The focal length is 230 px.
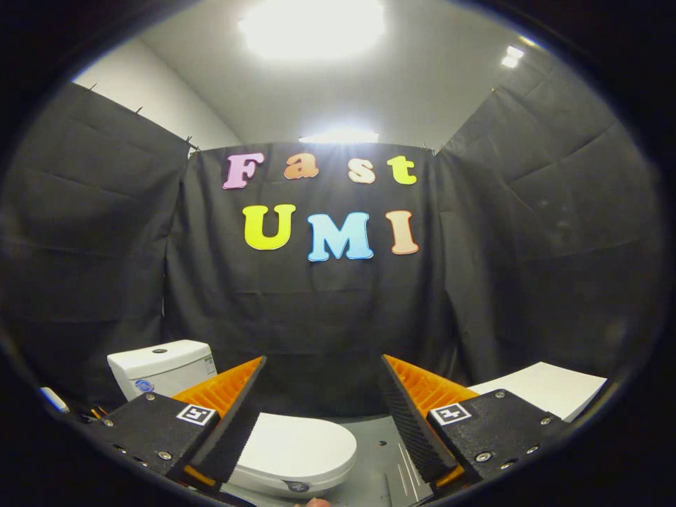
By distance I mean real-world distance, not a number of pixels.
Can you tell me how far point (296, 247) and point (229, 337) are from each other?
685 mm

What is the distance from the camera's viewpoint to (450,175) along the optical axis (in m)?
1.22

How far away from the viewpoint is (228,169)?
4.895ft

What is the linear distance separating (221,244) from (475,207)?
1.41 m

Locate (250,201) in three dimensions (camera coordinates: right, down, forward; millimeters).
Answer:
(-566, -391, 1393)

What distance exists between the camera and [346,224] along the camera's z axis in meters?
1.30

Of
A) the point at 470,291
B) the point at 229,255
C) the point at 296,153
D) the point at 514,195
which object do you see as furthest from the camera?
the point at 296,153

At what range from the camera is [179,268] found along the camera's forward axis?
1.15 m

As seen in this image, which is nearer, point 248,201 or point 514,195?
point 514,195

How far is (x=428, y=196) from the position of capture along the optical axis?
4.371 ft

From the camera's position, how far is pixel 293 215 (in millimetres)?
1341

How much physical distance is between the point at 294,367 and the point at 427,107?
3.56 meters

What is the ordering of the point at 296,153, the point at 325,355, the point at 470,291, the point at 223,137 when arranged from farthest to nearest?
the point at 223,137, the point at 296,153, the point at 325,355, the point at 470,291

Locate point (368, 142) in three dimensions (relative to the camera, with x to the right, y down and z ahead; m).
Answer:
(0.236, -0.966, 1.556)

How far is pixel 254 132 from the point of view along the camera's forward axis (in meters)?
3.19

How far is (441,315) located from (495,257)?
1.423 ft

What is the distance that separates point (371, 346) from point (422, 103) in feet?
10.72

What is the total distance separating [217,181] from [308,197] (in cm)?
70.0

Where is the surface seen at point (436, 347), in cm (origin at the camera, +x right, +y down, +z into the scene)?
(51.5, 55.2, 102.9)

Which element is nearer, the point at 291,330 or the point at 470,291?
the point at 470,291

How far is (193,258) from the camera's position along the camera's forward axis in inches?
46.58

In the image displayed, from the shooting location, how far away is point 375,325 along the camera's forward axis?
110.6cm

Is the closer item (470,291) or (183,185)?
(470,291)
